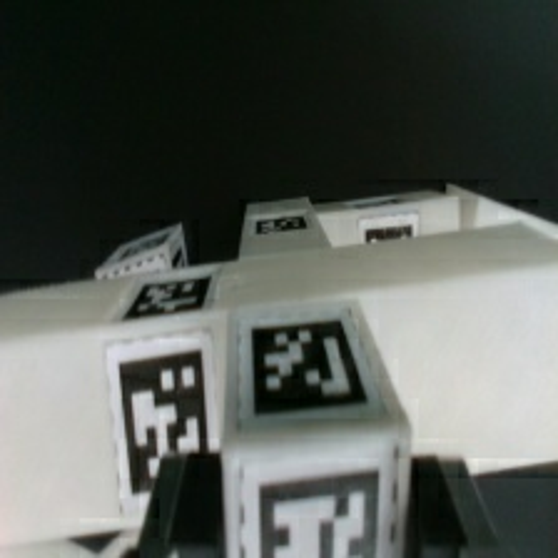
[request] am i right that pixel (120, 73) is further from camera than pixel (168, 449)
Reply YES or NO.
[reply] YES
[request] quick q: pixel (85, 359) farther from cam than pixel (514, 504)? Reply YES or NO.
[reply] NO
[request] How do pixel (138, 352) and pixel (514, 100) compare, which is closer to the camera?
[reply] pixel (138, 352)
[request] Is distance camera to pixel (61, 534) smaller than 40 mm? Reply YES or NO.
[reply] NO
[request] What is the true 3D distance from pixel (514, 504) to pixel (168, 449) (mm)?
[reply] 210 mm
